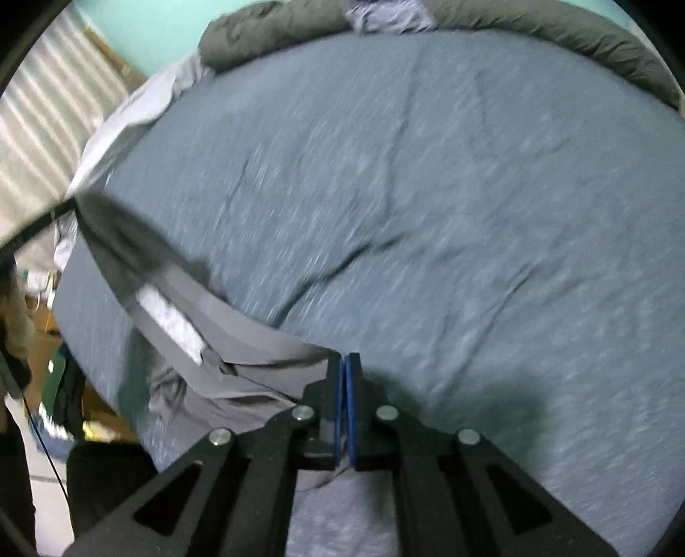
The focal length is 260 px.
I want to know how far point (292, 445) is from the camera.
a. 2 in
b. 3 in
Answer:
b
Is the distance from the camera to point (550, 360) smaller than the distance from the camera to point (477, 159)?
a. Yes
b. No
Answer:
a
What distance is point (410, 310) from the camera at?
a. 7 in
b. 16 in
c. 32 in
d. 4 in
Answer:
a
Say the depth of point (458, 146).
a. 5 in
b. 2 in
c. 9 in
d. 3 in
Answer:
c
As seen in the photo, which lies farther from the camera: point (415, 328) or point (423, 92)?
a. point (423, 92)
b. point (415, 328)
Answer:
a
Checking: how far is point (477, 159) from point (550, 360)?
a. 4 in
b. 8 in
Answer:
b
